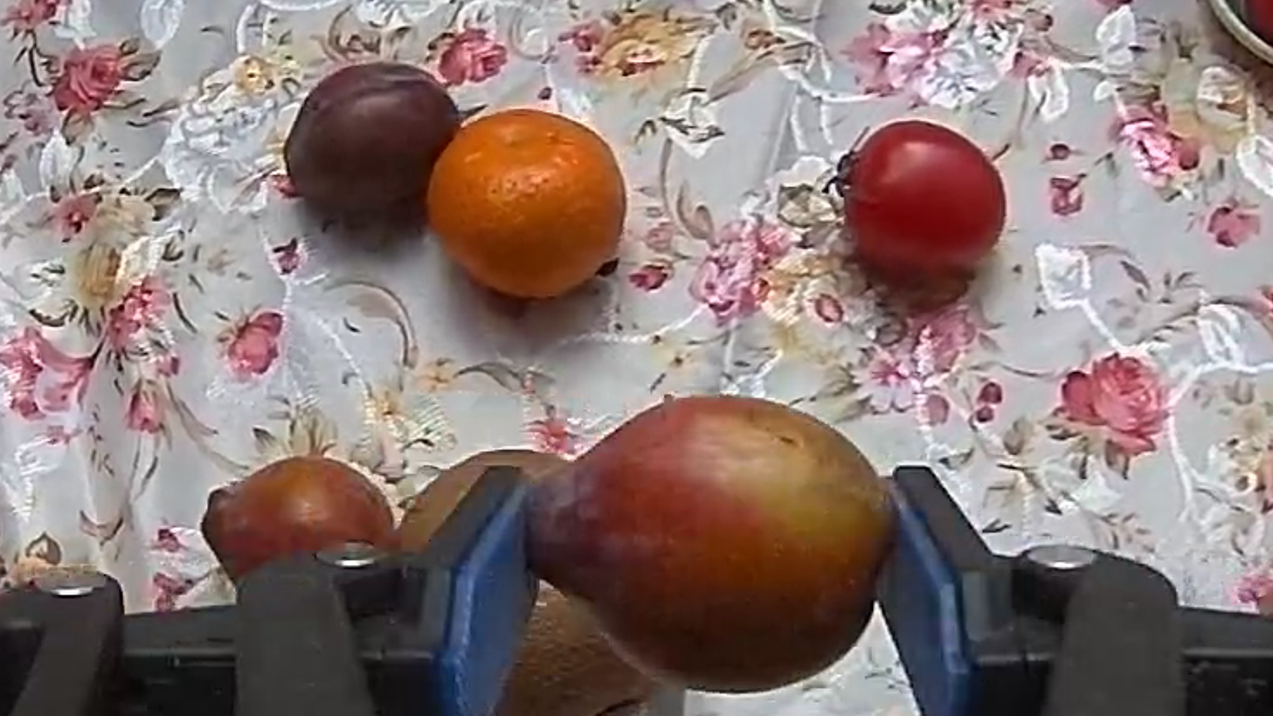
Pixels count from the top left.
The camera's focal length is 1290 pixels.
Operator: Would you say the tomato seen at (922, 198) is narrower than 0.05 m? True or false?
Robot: True
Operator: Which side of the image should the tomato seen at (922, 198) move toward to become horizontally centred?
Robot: left
